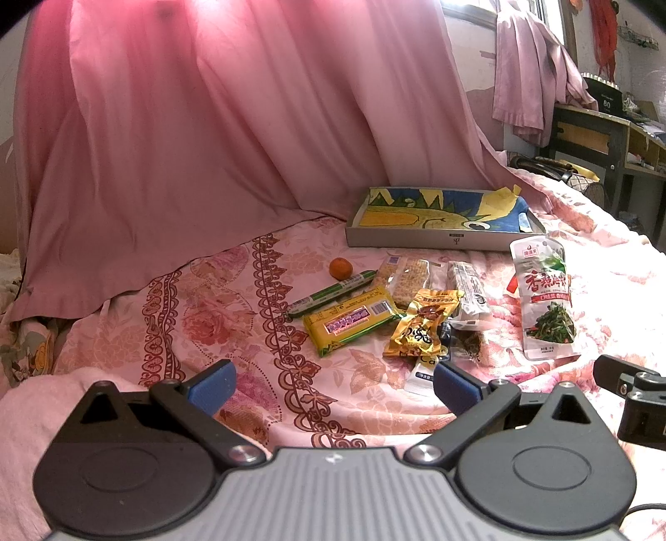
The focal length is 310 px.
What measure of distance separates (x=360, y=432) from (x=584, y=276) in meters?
0.458

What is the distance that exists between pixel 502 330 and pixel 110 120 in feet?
2.355

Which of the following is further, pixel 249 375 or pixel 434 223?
pixel 434 223

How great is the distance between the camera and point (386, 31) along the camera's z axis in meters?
0.480

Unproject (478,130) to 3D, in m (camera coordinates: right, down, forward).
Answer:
(0.345, -0.385, 0.614)

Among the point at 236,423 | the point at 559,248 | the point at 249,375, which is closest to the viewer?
the point at 236,423

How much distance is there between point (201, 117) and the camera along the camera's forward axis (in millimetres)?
517

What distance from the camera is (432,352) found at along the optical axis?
298 millimetres

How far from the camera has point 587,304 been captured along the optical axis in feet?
1.137

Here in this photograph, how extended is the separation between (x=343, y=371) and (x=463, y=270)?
212 mm

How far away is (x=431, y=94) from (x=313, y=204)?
0.384 meters

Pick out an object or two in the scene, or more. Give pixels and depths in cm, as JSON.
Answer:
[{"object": "yellow bar", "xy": [352, 322], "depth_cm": 35.0}, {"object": "green stick", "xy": [333, 292], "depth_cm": 40.1}, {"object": "flowered bedspread", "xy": [217, 325], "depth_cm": 37.3}, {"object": "small orange fruit", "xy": [340, 267], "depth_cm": 44.0}, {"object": "white-wrapped bar", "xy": [468, 291], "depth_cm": 34.3}, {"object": "golden wrapped sweet", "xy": [421, 328], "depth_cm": 32.0}]

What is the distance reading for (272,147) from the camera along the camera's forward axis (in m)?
0.566

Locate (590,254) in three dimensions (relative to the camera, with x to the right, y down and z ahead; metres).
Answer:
(0.495, -0.069, 0.446)

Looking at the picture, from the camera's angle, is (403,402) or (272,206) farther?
(272,206)

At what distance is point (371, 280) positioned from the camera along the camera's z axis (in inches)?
16.88

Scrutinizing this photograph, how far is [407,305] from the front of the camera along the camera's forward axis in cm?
37.7

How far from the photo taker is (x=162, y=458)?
5.2 cm
